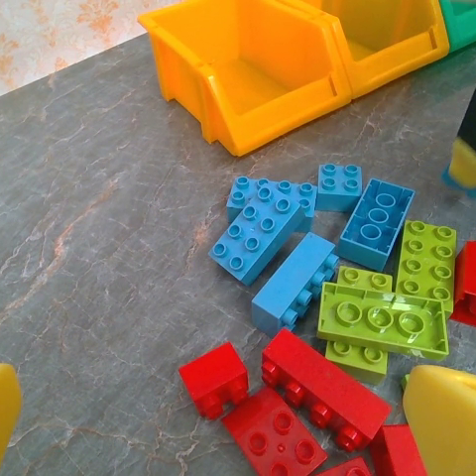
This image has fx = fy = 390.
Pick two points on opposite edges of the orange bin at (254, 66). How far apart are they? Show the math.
Actual size ≈ 17.6 cm
Edge pixels: (162, 94), (333, 40)
Size in the image = √((333 − 162)² + (94 − 40)²) = 179 px
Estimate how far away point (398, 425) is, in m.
0.18
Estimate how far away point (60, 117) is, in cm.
42.7
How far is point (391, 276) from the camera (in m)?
0.24
